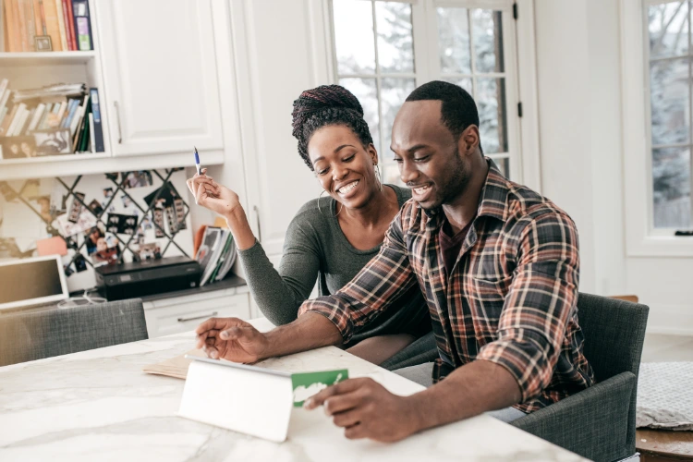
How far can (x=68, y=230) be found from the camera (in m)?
2.88

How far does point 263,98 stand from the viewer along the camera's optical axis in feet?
9.18

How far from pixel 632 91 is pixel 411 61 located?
130 cm

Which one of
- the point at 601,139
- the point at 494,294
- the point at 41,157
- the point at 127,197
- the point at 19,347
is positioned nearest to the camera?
the point at 494,294

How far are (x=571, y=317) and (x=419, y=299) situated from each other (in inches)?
22.9

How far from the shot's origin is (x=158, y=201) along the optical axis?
10.00 feet

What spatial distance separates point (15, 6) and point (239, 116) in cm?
94

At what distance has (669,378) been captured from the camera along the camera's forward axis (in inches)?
82.7

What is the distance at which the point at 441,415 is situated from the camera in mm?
858

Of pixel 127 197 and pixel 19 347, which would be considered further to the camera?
pixel 127 197

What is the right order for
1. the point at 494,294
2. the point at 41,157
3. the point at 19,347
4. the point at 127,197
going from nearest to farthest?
the point at 494,294, the point at 19,347, the point at 41,157, the point at 127,197

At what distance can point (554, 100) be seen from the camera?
378 centimetres

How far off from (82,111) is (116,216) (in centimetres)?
55

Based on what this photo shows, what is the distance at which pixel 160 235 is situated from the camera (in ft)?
10.0

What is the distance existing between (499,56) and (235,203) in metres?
2.70

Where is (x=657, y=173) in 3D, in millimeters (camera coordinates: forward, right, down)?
(3750, 1818, -338)

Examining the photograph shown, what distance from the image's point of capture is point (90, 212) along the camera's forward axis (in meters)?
2.92

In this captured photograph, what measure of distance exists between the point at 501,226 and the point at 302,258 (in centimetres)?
72

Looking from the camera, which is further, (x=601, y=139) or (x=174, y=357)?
(x=601, y=139)

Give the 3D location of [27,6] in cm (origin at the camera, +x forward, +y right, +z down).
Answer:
(248, -123, -87)

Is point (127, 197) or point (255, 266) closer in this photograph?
point (255, 266)

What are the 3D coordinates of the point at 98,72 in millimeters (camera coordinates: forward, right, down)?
(2605, -1008, -644)

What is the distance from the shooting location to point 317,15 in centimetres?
288
